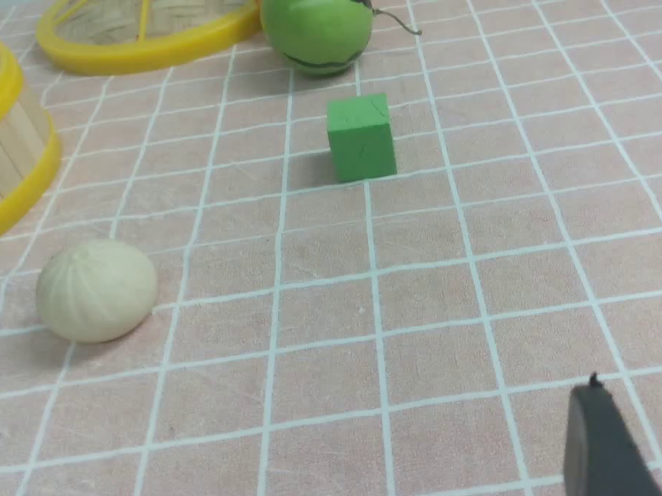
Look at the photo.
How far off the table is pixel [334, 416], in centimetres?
0.0
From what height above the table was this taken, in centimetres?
22.2
